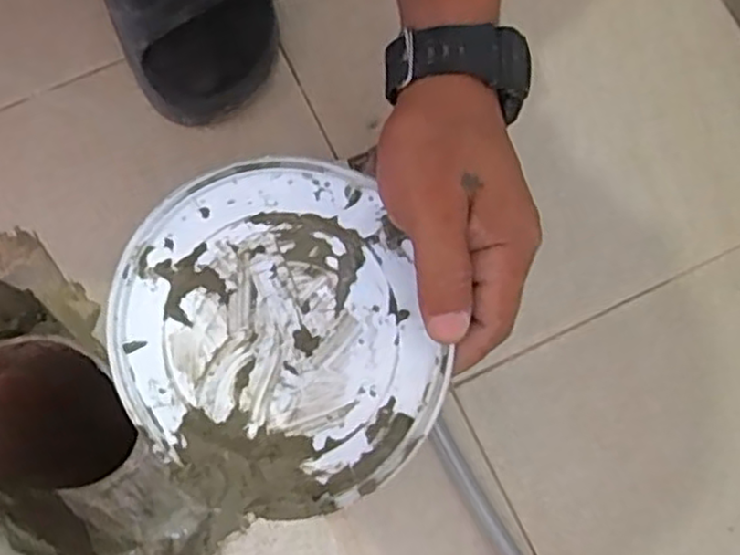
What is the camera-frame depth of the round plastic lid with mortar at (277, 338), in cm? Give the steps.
Edges: (277, 157), (277, 520)
Real size across the view ≈ 17.6 cm
Size in pixels = 520 − 157 = 363 px
Focal length ≈ 700 px
Distance = focal length × real size / size in pixels = 700 × 17.6 / 363 = 33.9 cm
